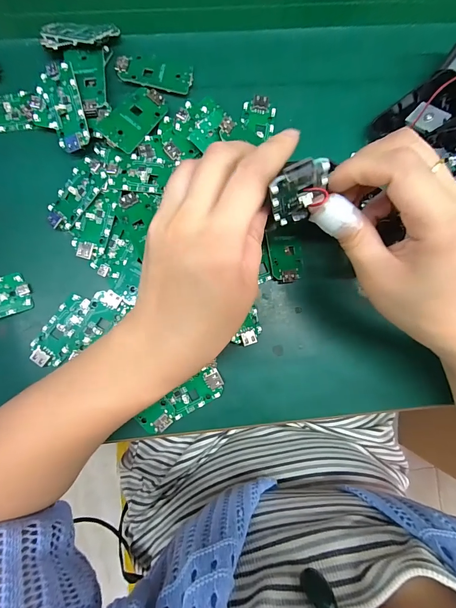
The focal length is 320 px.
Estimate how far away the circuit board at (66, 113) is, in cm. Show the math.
Endpoints: (51, 63), (79, 150)
True span ≈ 7.3 cm
Span in the image = √((79 − 51)² + (150 − 63)²) = 91 px
Depth = focal length × true span / span in the image = 320 × 7.3 / 91 = 25.7 cm
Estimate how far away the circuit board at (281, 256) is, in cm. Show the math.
Endpoints: (280, 228), (289, 283)
True span ≈ 4.7 cm
Span in the image = √((289 − 280)² + (283 − 228)²) = 56 px
Depth = focal length × true span / span in the image = 320 × 4.7 / 56 = 26.9 cm
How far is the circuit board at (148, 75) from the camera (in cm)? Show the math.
Endpoints: (114, 63), (193, 82)
True span ≈ 6.9 cm
Span in the image = √((193 − 114)² + (82 − 63)²) = 81 px
Depth = focal length × true span / span in the image = 320 × 6.9 / 81 = 27.3 cm
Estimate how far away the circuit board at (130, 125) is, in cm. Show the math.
Endpoints: (157, 92), (108, 144)
True span ≈ 5.9 cm
Span in the image = √((157 − 108)² + (144 − 92)²) = 71 px
Depth = focal length × true span / span in the image = 320 × 5.9 / 71 = 26.6 cm
